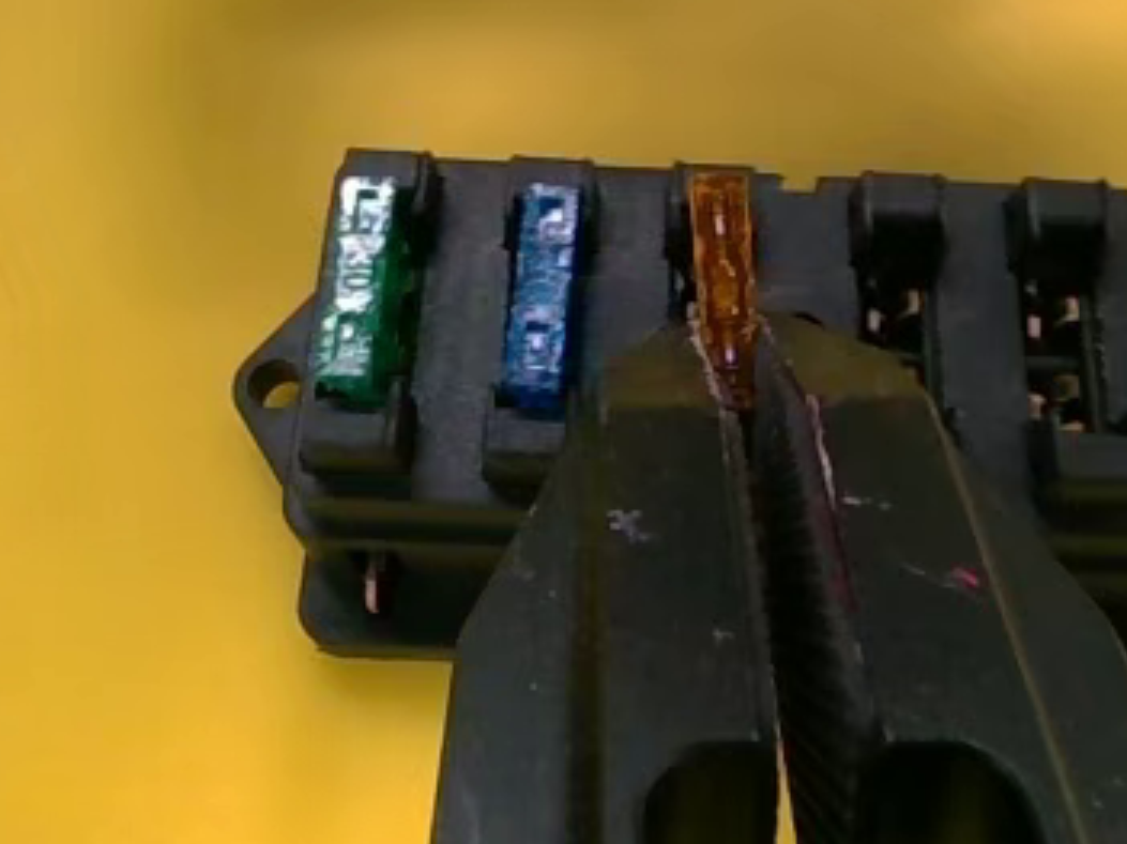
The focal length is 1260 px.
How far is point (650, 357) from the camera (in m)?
0.09
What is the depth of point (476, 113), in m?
0.16
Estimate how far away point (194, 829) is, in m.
0.12
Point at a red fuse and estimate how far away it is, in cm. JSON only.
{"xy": [720, 206], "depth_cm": 11.6}
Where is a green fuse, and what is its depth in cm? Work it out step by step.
Pixel: (354, 364)
Endpoints: (349, 406), (382, 177)
Size in the image = √((382 - 349)² + (406 - 177)²) = 231 px
True size ≈ 2.2 cm
Depth = focal length × true size / size in the image = 1260 × 2.2 / 231 = 12.0 cm
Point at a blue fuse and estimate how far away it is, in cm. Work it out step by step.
Pixel: (547, 206)
Endpoints: (530, 415), (553, 188)
Size in the image = √((553 - 530)² + (415 - 188)²) = 228 px
True size ≈ 2.2 cm
Depth = focal length × true size / size in the image = 1260 × 2.2 / 228 = 12.2 cm
